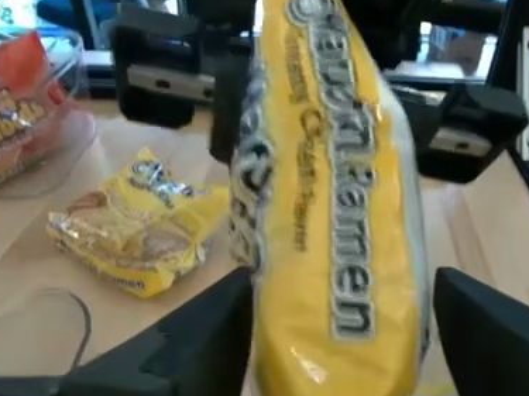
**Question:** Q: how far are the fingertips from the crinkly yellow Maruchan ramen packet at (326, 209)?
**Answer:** approx 2.5 cm

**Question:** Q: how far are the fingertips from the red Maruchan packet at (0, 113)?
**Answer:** approx 43.8 cm

